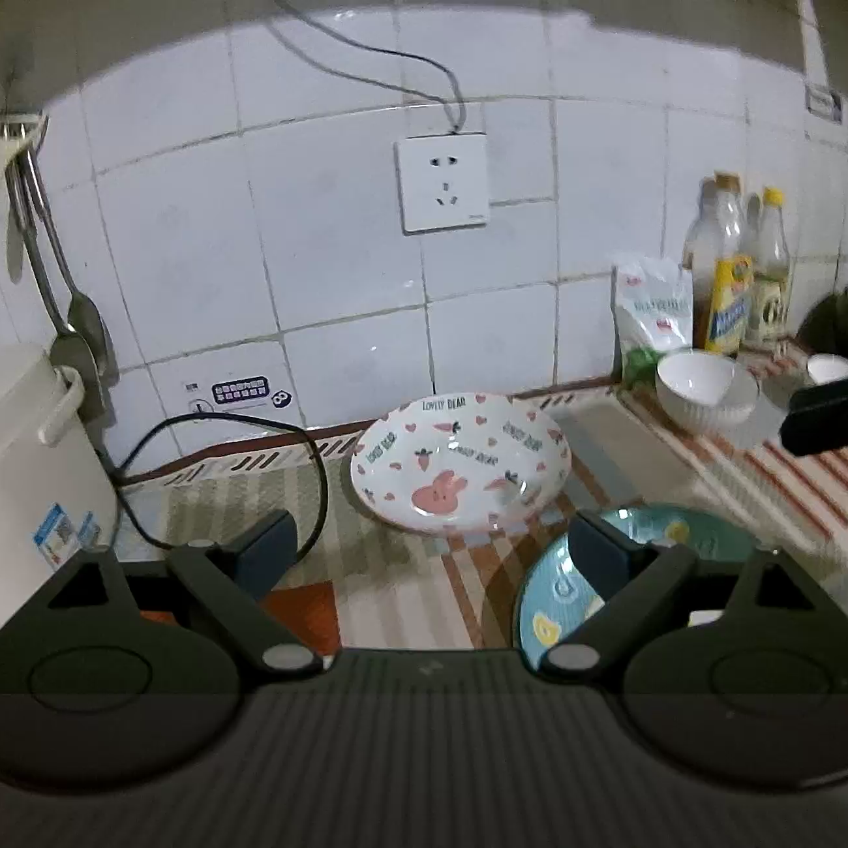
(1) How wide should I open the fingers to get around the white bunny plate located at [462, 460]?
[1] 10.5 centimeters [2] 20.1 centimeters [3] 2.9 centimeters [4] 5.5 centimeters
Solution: [2]
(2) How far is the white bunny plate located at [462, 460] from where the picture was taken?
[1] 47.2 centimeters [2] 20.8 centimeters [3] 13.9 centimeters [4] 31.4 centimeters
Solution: [1]
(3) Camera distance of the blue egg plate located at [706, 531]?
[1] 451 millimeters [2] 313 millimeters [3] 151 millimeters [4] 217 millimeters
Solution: [2]
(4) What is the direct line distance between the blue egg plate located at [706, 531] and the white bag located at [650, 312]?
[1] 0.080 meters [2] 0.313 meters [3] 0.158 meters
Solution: [2]
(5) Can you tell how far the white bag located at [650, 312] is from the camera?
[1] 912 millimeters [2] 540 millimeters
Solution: [2]
